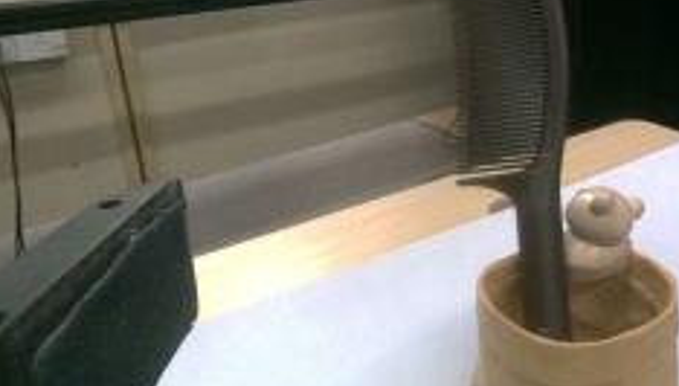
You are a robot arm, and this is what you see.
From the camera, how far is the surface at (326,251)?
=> 0.45 metres.
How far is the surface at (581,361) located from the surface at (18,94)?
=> 1.28 metres.
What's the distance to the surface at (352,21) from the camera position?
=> 1.55 metres.
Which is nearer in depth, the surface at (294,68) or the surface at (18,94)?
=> The surface at (18,94).
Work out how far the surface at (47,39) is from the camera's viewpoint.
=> 1.23 metres.
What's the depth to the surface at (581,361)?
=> 0.20 metres.
